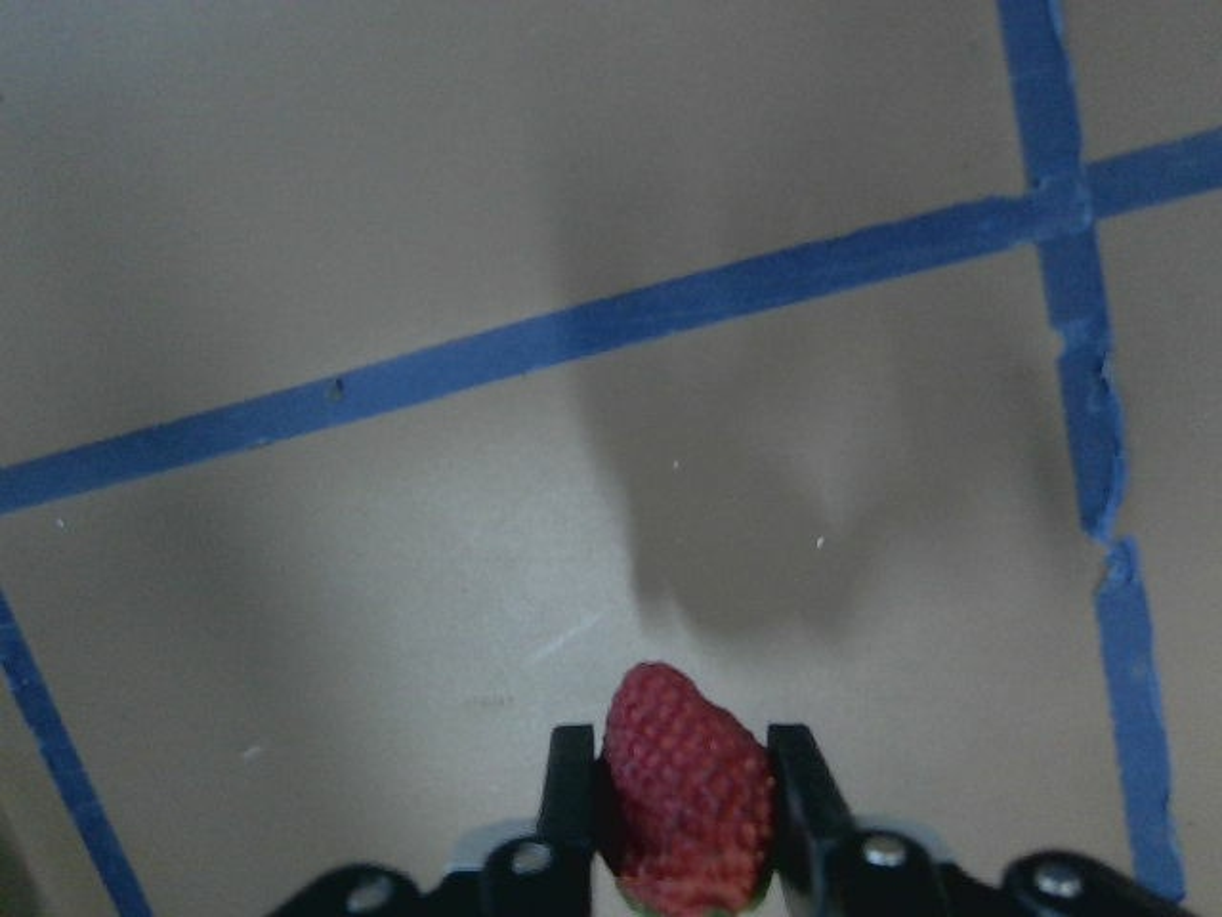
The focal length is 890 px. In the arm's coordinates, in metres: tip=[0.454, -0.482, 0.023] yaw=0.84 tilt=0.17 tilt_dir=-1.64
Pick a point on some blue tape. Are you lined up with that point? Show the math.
Blue tape: pixel (27, 686)
Going straight down, the gripper lands at: (681, 780)
Gap right in the image ≈ -0.154 m
Gap up in the image ≈ 0.000 m
Image right, in the arm's axes = (cos(yaw), sin(yaw)) = (cos(0.84), sin(0.84)) = (0.667, 0.745)
Image up, in the arm's axes = (-sin(yaw), cos(yaw)) = (-0.745, 0.667)
Move = gap right * image right + gap up * image up = -0.154 * (0.667, 0.745) + 0.000 * (-0.745, 0.667) = (-0.103, -0.115) m
Goal = tip + move = (0.454, -0.482) + (-0.103, -0.115) = (0.351, -0.597) m
Length of the move = sqrt((-0.103)^2 + (-0.115)^2) = 0.154 m
Lined up (within 0.02 m)? 0.154 >= 0.02, so no
